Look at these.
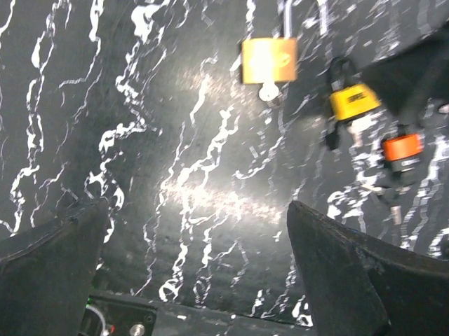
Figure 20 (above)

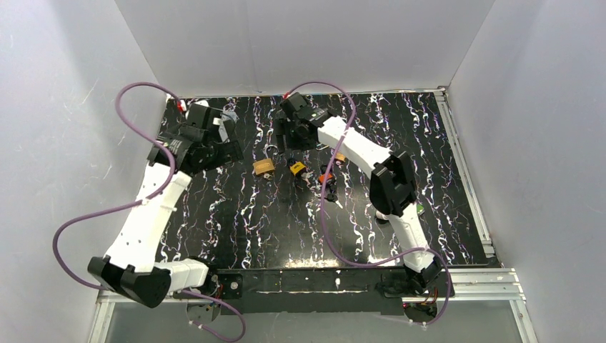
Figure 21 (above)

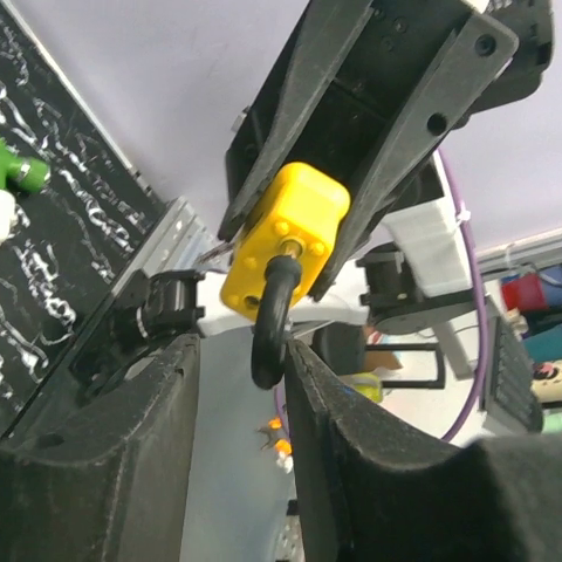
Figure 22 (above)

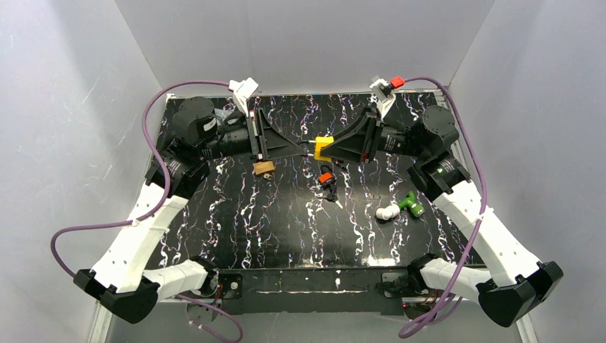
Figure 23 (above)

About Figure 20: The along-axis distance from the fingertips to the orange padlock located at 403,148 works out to 7.8 in.
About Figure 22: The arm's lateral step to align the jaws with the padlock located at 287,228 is 0.6 in to the right.
